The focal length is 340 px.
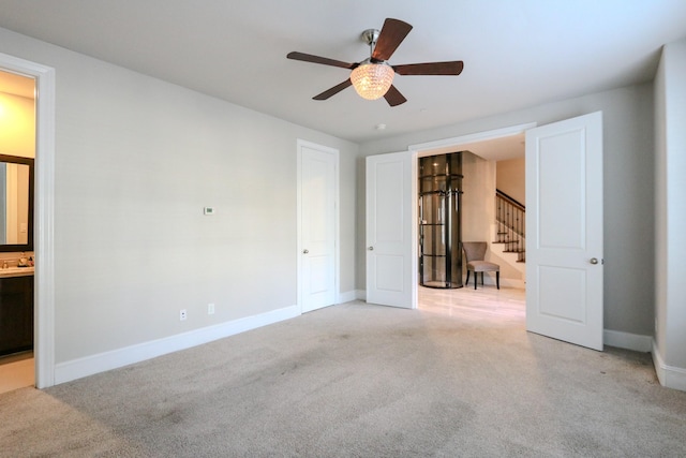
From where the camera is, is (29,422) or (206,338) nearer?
(29,422)

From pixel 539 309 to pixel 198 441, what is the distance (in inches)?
140

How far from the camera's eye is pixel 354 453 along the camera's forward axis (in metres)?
1.80

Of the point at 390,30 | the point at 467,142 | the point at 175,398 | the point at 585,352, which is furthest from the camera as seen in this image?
the point at 467,142

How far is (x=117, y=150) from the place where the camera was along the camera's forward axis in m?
2.96

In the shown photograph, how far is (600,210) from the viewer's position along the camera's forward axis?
10.9 ft

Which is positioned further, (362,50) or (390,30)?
(362,50)

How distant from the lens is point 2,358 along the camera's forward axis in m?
3.22

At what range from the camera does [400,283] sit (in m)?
5.09

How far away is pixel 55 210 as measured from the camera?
2.61 metres

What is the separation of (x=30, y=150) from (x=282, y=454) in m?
4.13

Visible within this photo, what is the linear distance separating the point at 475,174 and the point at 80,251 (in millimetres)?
6923

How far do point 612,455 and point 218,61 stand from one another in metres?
3.75

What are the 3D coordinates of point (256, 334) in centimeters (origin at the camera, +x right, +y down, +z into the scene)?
(-97, 118, 383)

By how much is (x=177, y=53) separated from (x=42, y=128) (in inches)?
45.4

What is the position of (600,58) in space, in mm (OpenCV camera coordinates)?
(2151, -1422, 2836)

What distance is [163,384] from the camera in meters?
2.61

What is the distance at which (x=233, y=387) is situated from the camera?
8.35ft

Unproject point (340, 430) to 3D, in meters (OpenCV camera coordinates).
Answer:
(-0.02, 1.19, 2.00)

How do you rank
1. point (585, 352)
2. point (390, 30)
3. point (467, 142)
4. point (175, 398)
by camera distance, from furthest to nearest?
point (467, 142)
point (585, 352)
point (175, 398)
point (390, 30)

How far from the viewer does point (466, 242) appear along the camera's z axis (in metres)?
7.23

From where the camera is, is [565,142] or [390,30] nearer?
[390,30]

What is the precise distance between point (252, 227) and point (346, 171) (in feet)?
6.79
